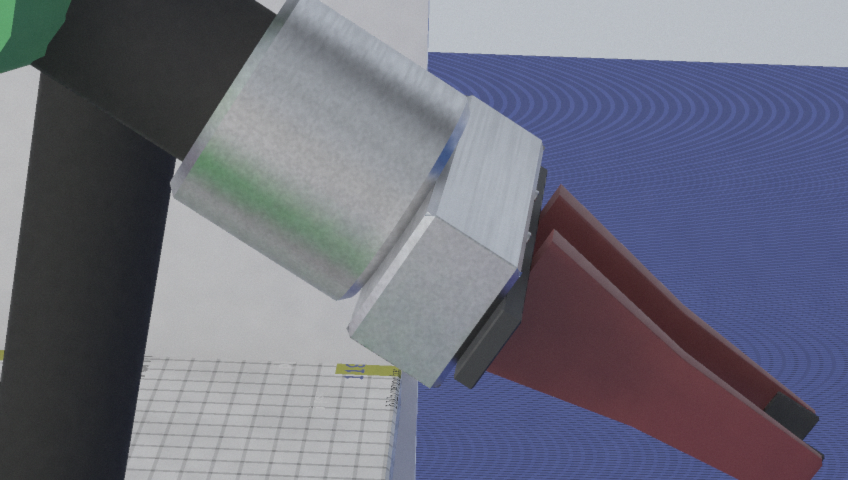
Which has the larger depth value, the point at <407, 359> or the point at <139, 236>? the point at <139, 236>
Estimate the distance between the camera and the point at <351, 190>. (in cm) 56.2 cm
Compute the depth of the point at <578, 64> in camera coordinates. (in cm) 495.8 cm
